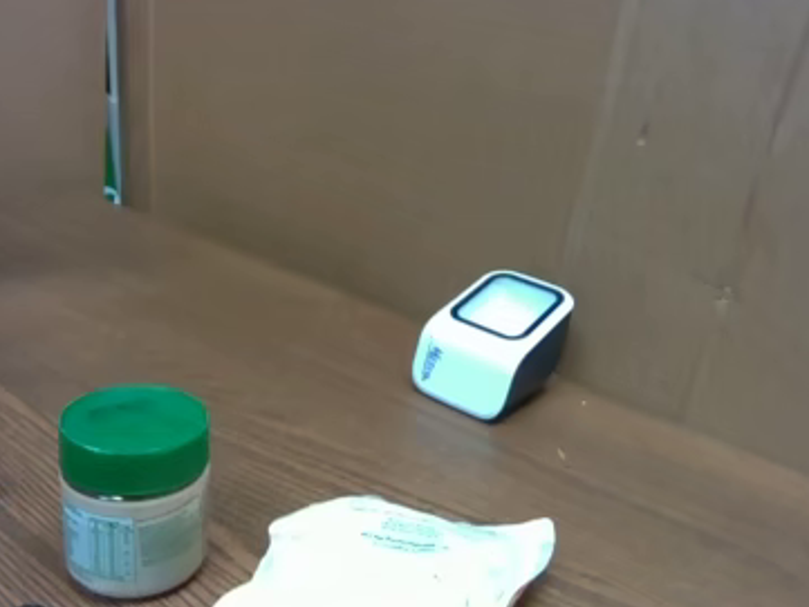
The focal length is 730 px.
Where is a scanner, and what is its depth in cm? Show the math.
Location: (494, 346)
Edge pixels: (438, 313), (552, 370)
Span in pixels = sqrt((552 - 438)^2 + (370 - 313)^2) = 127 px
Actual span ≈ 10.8 cm
Depth = focal length * actual span / span in pixels = 730 * 10.8 / 127 = 62.1 cm
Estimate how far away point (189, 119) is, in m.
0.936
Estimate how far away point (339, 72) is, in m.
0.764
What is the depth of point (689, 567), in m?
0.443
